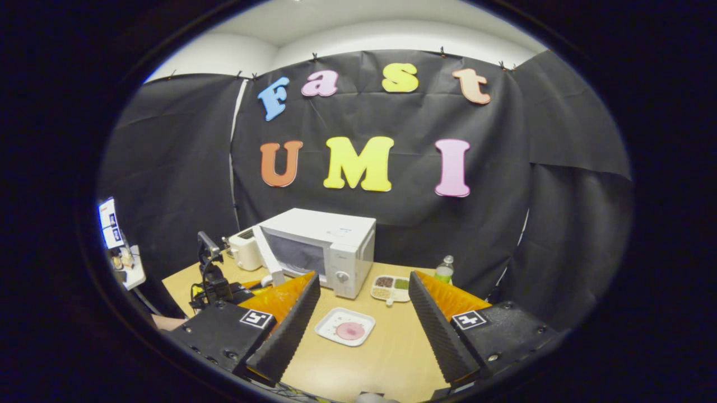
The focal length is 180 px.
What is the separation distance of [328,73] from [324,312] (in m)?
1.287

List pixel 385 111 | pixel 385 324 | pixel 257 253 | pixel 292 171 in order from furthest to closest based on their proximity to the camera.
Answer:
pixel 292 171 > pixel 385 111 > pixel 257 253 > pixel 385 324

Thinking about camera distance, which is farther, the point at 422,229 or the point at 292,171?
the point at 292,171

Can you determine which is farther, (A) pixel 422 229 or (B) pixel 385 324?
(A) pixel 422 229

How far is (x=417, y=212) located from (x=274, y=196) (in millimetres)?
788

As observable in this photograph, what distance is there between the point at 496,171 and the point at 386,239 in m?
0.666

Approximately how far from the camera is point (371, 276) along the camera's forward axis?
2.335ft

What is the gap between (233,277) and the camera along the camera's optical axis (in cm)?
55.9

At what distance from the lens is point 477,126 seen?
0.612 m

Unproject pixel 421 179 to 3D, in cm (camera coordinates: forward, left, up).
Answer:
(77.3, -27.7, 13.9)

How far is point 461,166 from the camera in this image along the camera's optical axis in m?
0.692

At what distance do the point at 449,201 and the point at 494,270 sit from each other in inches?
21.64

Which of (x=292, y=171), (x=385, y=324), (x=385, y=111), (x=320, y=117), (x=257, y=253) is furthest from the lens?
(x=292, y=171)

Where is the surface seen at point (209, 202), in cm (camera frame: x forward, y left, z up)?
(82.2, 95.3, 2.5)

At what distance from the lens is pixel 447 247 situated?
2.612 ft

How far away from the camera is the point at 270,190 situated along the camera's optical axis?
0.945 meters

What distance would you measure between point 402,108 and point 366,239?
68.9cm

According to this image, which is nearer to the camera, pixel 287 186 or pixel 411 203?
pixel 411 203

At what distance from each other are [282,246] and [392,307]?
1.677 feet

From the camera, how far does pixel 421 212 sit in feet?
2.623

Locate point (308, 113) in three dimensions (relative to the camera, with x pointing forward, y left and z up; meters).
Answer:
(0.835, 0.289, 0.580)

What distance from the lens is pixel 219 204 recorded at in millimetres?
851

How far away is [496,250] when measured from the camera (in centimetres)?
70.4
